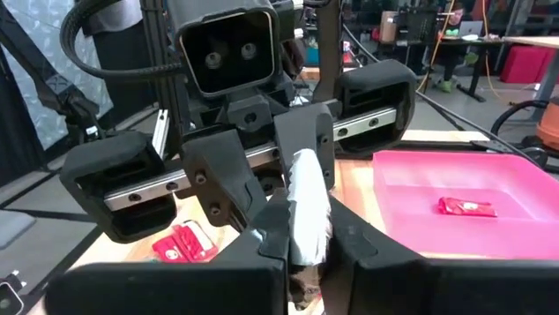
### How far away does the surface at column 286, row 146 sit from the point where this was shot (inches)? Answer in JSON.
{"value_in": 5.4}

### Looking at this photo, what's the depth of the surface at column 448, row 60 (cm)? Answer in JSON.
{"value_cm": 388.0}

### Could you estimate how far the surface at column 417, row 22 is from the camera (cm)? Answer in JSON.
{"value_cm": 354.6}

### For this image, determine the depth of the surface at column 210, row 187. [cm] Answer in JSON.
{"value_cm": 14.4}

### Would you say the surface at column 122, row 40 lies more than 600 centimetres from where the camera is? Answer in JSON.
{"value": false}

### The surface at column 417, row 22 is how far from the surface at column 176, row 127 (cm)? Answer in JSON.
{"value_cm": 385.0}

